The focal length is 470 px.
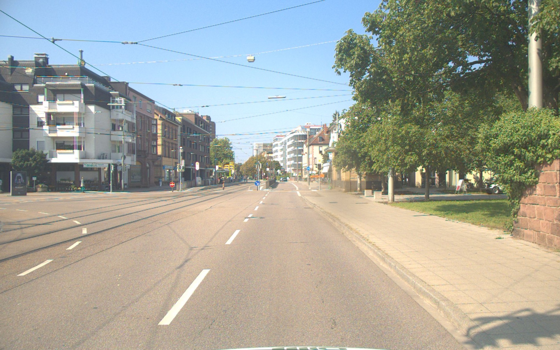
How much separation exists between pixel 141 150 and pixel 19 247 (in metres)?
63.6

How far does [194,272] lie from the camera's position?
7590mm

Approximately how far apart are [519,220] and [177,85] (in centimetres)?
1563

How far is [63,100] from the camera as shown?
57.6m

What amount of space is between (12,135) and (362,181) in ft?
140

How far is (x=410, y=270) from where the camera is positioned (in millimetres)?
7231

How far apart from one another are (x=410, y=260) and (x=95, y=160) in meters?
55.0

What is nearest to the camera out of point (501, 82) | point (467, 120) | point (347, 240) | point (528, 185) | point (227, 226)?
point (528, 185)

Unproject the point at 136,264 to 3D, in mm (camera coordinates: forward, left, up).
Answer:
(8606, 2712, -1610)

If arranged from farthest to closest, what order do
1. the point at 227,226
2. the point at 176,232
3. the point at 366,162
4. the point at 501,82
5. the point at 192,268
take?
the point at 366,162
the point at 501,82
the point at 227,226
the point at 176,232
the point at 192,268

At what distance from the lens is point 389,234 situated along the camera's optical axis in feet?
37.9

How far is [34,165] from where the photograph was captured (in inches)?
2032

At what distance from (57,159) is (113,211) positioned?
38.1m

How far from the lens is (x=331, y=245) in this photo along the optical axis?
35.7 ft

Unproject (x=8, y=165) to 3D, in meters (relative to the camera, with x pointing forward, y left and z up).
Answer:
(56.42, 33.10, 0.75)

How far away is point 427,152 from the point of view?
26.4 m

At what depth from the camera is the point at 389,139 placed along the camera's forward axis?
26.1 metres

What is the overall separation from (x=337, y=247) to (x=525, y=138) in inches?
170

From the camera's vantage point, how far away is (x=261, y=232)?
1291 centimetres

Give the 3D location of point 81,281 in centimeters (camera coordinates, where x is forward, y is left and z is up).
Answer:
(713, 308, -158)

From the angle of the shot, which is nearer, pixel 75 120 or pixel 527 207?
pixel 527 207

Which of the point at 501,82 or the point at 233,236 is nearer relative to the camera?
the point at 233,236

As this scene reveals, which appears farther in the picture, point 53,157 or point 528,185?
point 53,157
